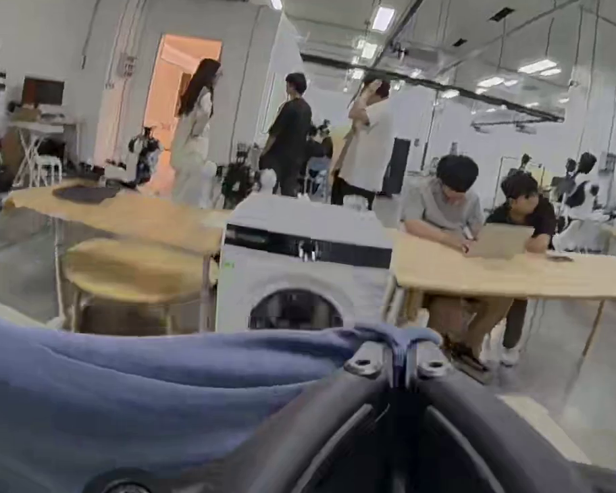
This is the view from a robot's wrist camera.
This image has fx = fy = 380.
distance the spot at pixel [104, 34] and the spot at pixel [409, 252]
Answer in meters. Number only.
5.82
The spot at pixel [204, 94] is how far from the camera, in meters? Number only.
2.69
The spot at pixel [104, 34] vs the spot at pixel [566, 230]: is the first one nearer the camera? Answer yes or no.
No
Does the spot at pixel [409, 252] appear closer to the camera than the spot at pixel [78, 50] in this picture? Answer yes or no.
Yes
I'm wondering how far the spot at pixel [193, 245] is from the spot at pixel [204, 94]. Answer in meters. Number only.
1.81
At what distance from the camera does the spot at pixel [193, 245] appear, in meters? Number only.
1.32
